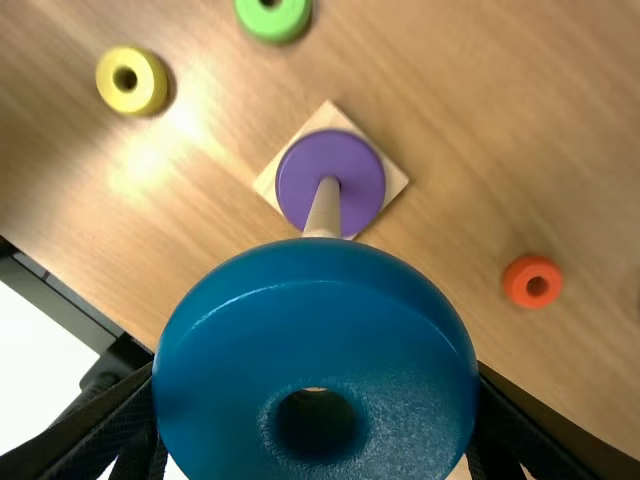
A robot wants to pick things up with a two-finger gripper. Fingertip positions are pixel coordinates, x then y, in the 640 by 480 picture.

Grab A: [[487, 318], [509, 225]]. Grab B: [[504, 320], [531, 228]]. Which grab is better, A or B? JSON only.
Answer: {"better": "B", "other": "slips"}

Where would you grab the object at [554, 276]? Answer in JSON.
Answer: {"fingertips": [[500, 306], [555, 247]]}

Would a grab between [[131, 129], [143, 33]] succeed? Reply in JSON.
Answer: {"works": true}

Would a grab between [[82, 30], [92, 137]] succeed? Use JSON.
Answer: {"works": false, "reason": "misses"}

